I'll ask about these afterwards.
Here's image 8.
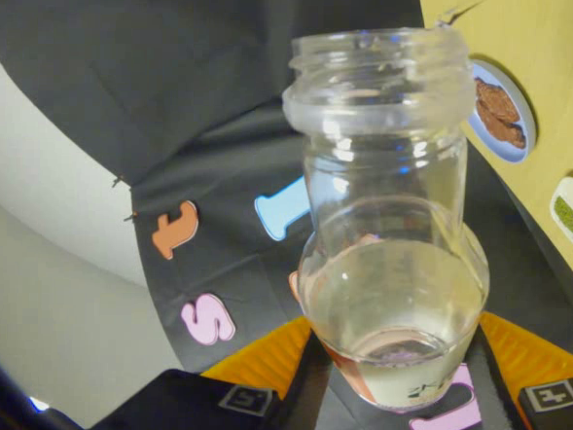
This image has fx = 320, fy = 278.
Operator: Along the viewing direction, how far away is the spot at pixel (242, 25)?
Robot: 28.8 in
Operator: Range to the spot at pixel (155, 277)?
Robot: 48.4 in
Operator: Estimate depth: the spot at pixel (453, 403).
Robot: 22.5 in
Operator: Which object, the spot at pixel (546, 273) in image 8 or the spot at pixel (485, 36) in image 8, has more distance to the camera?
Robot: The spot at pixel (546, 273) in image 8
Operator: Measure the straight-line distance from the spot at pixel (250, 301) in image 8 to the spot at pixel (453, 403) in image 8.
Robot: 25.5 in
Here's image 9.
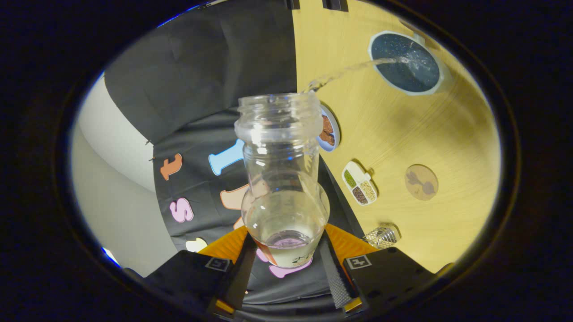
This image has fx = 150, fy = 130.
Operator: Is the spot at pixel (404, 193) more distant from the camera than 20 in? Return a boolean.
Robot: False
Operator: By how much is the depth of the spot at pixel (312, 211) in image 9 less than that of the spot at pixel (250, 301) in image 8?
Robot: 34.0 in
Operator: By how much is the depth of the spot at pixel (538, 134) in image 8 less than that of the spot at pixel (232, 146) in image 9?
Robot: 22.6 in
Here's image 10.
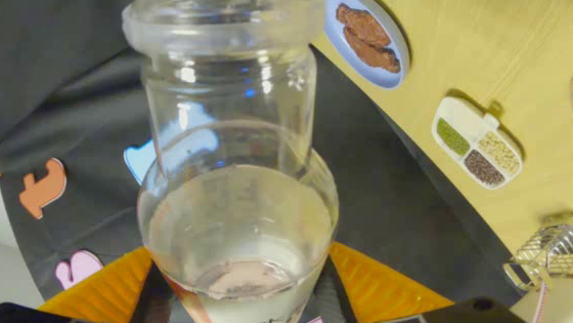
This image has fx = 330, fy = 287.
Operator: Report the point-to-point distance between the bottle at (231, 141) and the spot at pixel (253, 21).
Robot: 1.3 in
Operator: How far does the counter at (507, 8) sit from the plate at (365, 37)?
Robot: 10.9 in
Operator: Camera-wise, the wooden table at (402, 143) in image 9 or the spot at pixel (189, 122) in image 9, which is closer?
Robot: The wooden table at (402, 143) in image 9
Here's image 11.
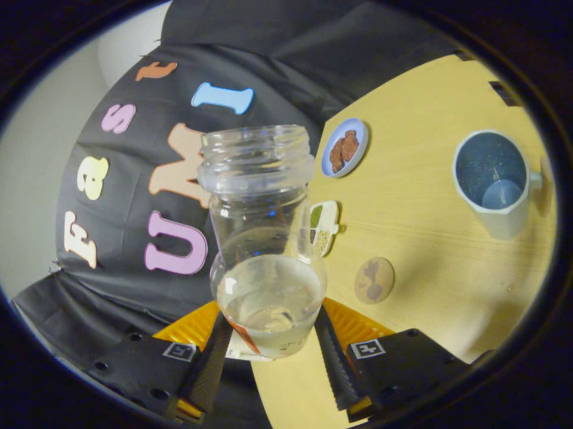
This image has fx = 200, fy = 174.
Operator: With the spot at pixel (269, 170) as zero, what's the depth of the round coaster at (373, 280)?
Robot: 8.2 in
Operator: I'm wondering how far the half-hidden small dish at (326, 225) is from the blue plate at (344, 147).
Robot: 10.2 in
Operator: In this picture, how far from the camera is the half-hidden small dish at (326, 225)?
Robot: 17.6 in
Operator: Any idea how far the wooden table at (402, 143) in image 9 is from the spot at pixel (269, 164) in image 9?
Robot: 10.6 in
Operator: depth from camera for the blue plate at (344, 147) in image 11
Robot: 19.7 in
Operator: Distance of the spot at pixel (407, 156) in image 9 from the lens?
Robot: 8.5 in
